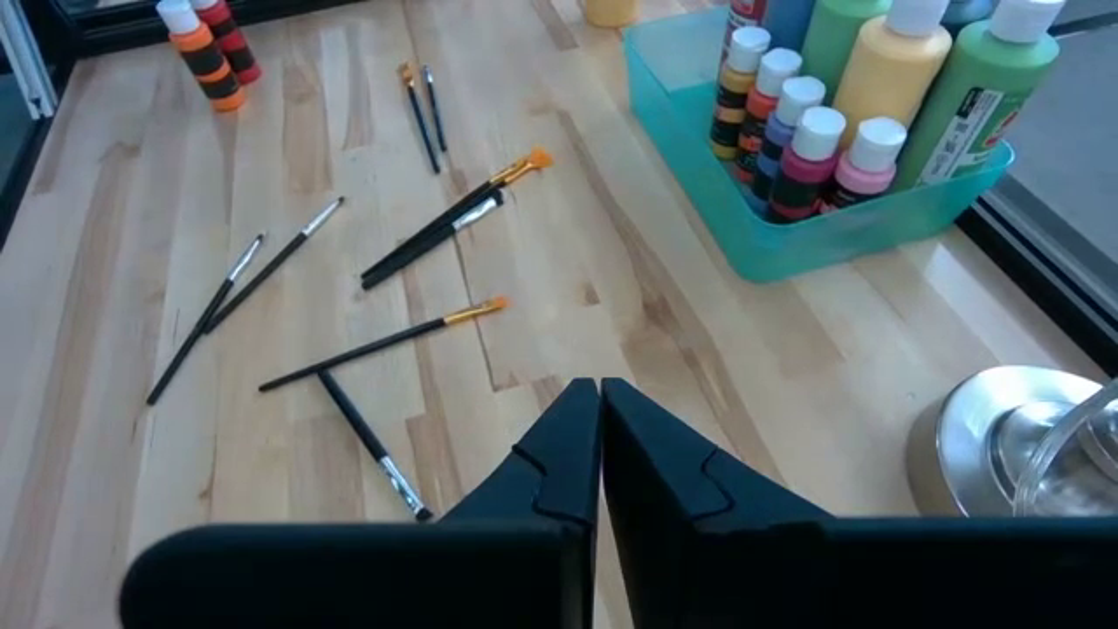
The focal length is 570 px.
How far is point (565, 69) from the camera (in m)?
0.563
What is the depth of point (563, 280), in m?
0.406
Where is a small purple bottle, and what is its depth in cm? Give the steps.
Pixel: (800, 89)
Endpoints: (751, 187), (810, 78)
Size in pixels = √((810 - 751)² + (187 - 78)²) = 124 px
Real size ≈ 8.5 cm
Distance from the camera = focal length · real size / size in pixels = 570 · 8.5 / 124 = 39.1 cm
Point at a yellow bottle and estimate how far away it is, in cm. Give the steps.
Pixel: (902, 46)
Endpoints: (853, 52), (926, 89)
Size in pixels = √((926 - 853)² + (89 - 52)²) = 82 px
Real size ≈ 4.7 cm
Distance from the camera = focal length · real size / size in pixels = 570 · 4.7 / 82 = 32.7 cm
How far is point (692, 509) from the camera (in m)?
0.061
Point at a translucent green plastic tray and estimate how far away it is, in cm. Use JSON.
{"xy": [673, 44], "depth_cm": 49.1}
